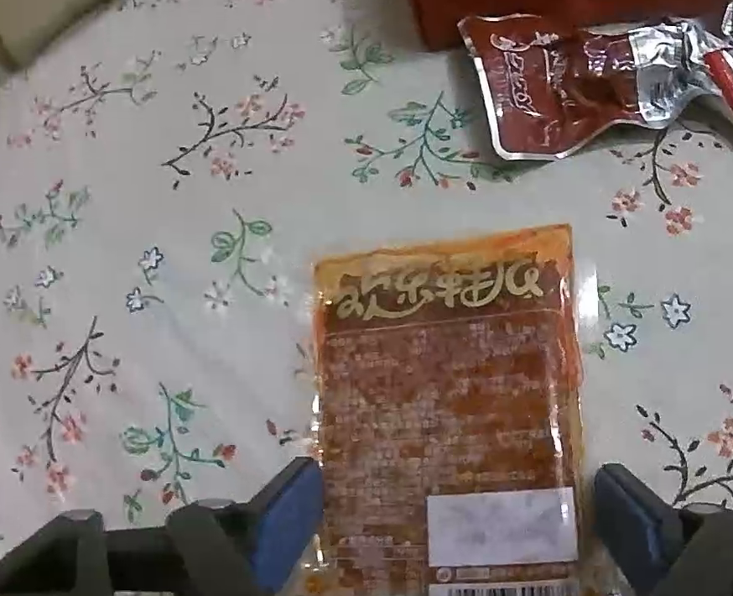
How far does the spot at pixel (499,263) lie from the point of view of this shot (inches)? Maybe 6.3 inches.
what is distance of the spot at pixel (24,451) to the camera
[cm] The depth is 19.0 centimeters.
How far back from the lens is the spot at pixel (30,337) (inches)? Around 8.1 inches.
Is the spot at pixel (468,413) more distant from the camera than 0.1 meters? Yes.
